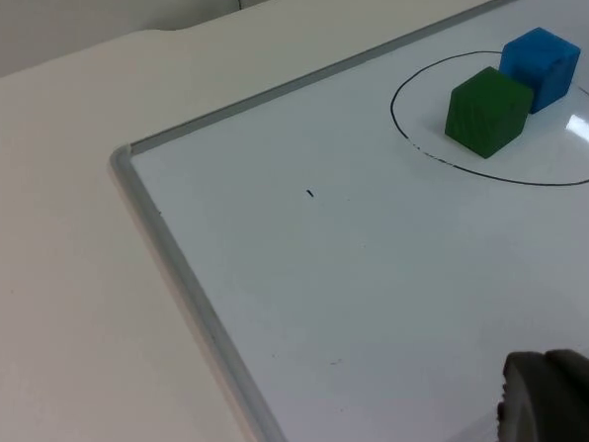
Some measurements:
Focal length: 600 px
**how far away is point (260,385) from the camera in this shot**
Roughly 16.2 inches from the viewpoint.

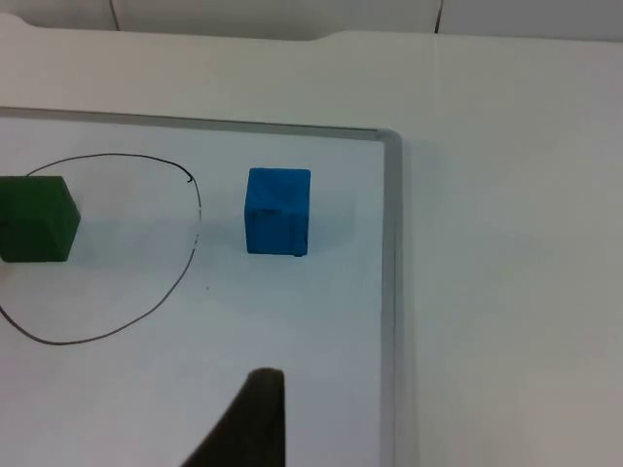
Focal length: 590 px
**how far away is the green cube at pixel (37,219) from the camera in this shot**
Roughly 17.3 inches from the viewpoint.

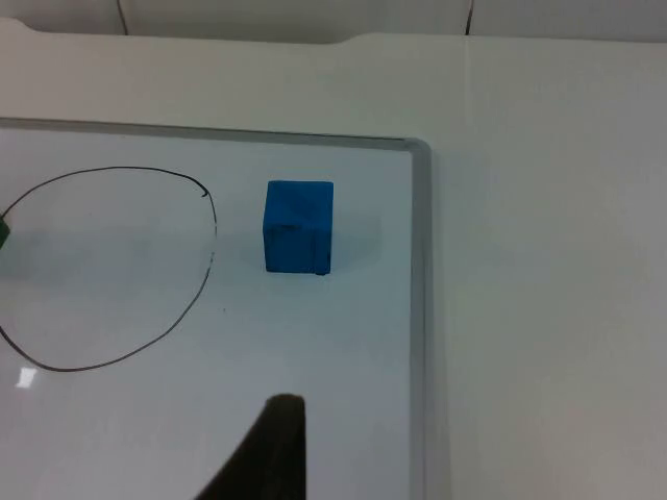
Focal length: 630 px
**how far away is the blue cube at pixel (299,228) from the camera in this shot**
Roughly 17.6 inches from the viewpoint.

